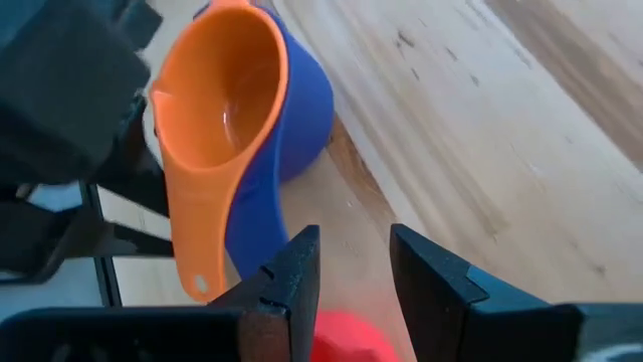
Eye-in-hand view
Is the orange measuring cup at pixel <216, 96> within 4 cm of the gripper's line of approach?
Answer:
No.
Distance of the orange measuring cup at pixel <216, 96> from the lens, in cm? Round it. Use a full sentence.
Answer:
From the viewpoint of this photo, the orange measuring cup at pixel <216, 96> is 18 cm away.
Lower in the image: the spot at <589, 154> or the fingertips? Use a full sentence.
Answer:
In the image, the fingertips appear lower than the spot at <589, 154>.
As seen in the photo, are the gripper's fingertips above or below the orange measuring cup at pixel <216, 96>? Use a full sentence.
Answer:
In the photo, the gripper's fingertips are below the orange measuring cup at pixel <216, 96>.
